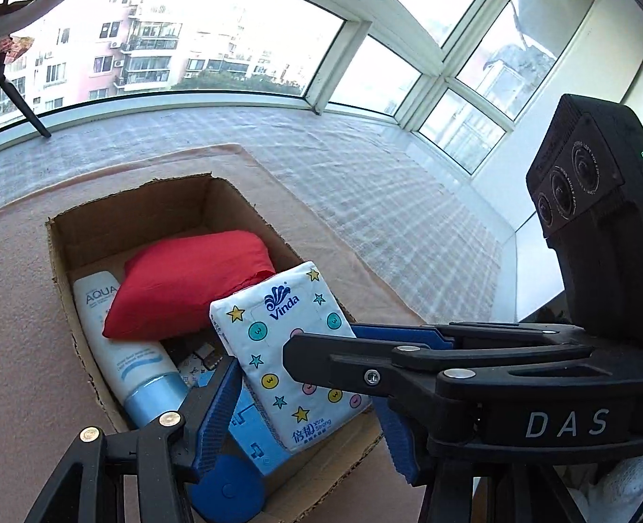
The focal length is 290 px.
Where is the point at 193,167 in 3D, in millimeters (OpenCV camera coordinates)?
(-164, -125, 341)

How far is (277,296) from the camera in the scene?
108 mm

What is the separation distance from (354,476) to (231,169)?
14.95 inches

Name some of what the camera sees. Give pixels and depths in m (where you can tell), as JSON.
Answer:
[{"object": "AQUA tube", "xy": [126, 347], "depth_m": 0.136}, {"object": "white Vinda tissue pack", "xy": [262, 344], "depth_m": 0.099}, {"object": "blue round lid", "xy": [229, 487], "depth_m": 0.125}, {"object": "open cardboard box", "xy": [70, 304]}]

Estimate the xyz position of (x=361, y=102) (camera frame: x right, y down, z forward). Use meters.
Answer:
(0.154, -0.598, 0.975)

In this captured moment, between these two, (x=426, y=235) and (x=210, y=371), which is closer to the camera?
(x=210, y=371)

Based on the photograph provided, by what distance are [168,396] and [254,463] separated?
0.062 meters

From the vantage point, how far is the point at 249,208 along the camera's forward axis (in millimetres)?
236

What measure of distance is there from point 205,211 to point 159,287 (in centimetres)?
13.2

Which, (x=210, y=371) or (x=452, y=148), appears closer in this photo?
(x=210, y=371)

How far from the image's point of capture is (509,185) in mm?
1091

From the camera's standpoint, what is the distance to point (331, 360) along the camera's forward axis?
0.267ft

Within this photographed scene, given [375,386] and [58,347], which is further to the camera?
[58,347]

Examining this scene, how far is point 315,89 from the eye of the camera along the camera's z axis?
2.353ft

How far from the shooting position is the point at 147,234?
0.739ft

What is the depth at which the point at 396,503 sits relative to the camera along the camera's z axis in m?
0.174

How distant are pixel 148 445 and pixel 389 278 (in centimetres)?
34.7

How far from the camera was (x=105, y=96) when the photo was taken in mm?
339
